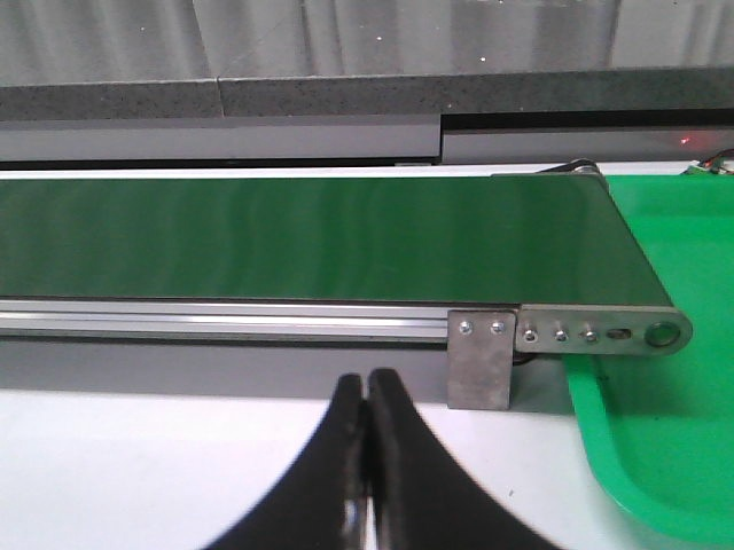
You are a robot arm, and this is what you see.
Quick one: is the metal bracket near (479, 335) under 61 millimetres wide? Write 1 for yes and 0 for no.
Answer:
1
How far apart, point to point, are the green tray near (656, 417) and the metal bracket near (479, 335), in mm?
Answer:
I'd say 106 millimetres.
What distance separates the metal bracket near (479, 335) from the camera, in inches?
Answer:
The metal bracket near (479, 335) sits about 11.3 inches away.
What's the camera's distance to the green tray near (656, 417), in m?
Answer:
That's 0.300 metres.
